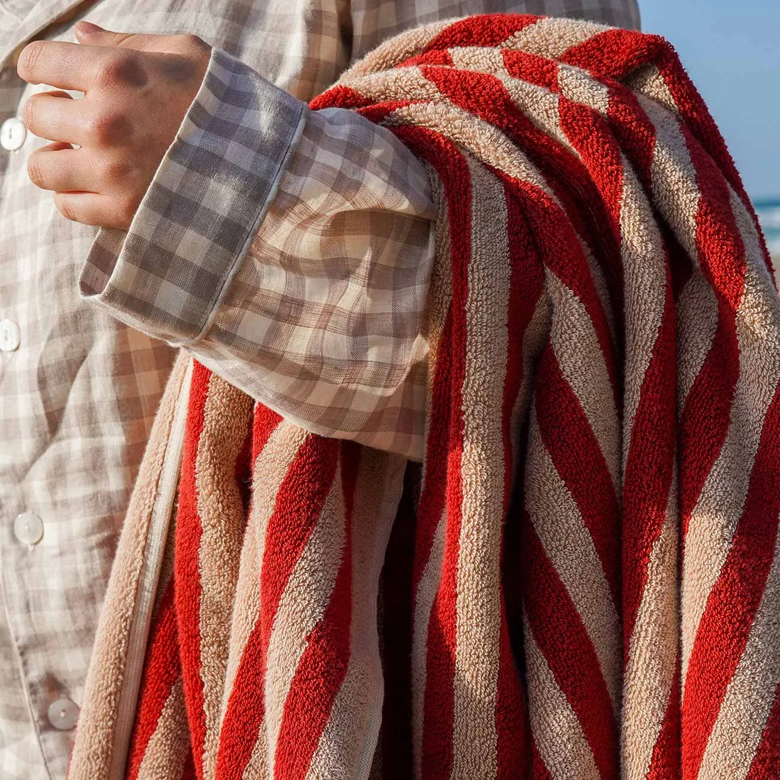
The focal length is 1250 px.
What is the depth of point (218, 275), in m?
0.607
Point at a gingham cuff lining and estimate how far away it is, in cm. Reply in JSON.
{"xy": [197, 206], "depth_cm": 60.4}
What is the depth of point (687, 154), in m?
0.711
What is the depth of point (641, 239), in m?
0.694
